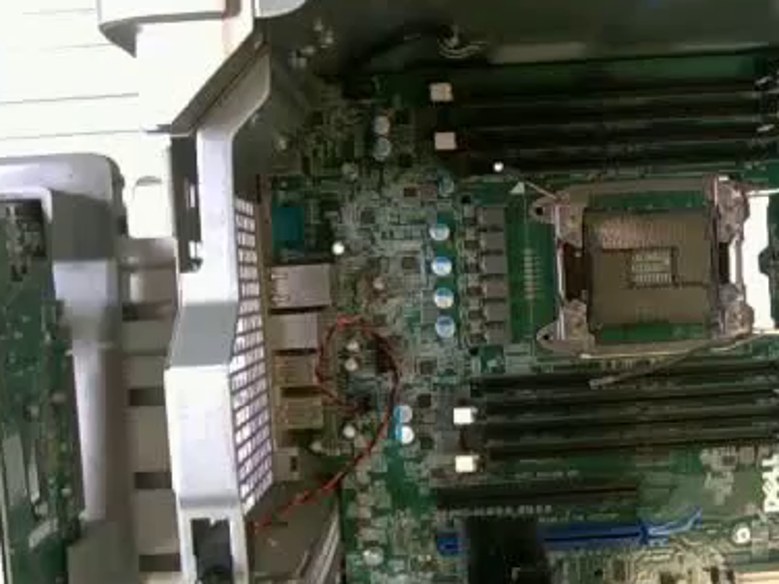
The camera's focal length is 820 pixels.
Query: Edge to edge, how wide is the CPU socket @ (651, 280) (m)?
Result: around 0.079 metres
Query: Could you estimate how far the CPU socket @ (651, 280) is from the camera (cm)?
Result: around 35.8 centimetres
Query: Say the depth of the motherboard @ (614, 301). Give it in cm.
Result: around 35.9 centimetres
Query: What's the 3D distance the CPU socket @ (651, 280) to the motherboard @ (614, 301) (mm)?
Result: around 19 millimetres
